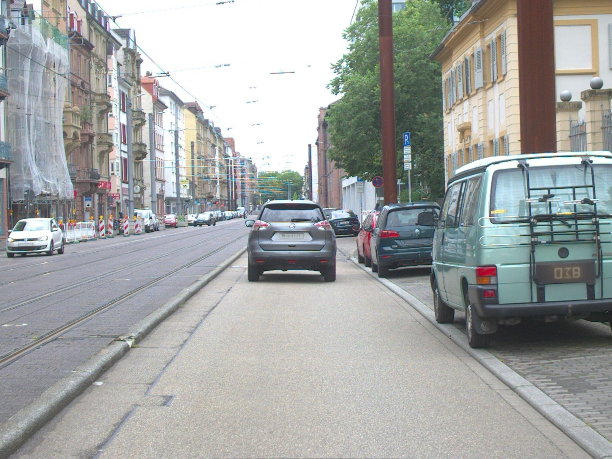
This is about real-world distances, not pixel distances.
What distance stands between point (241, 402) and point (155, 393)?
90cm

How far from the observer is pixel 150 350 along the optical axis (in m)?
14.0

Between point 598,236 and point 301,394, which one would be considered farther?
point 598,236

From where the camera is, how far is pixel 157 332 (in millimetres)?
15568

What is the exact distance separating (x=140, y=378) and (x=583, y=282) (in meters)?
4.46

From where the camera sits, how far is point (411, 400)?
1053cm

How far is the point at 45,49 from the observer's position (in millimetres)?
78003

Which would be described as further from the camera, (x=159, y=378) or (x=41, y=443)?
(x=159, y=378)

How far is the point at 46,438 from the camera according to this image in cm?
870

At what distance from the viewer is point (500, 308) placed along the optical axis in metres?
13.0

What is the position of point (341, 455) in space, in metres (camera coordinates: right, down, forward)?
(0.22, 1.40, 8.16)

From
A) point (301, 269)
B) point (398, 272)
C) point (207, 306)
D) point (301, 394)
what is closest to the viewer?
point (301, 394)

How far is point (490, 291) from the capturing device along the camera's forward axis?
1302 cm

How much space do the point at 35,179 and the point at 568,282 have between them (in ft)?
217

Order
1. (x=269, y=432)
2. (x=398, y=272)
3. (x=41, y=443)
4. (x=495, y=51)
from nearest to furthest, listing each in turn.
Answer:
(x=41, y=443) < (x=269, y=432) < (x=398, y=272) < (x=495, y=51)

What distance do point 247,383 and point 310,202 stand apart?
609 inches

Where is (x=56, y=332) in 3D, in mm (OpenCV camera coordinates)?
(-2875, 1182, 15104)

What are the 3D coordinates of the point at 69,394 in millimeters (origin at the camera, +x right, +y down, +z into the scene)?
(-1802, 1248, 10012)

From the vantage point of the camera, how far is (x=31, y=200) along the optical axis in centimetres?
7997

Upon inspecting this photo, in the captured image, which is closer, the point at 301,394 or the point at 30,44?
the point at 301,394

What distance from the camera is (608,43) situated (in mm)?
39225

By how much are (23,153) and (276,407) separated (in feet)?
213

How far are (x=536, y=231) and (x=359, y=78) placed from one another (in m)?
49.8
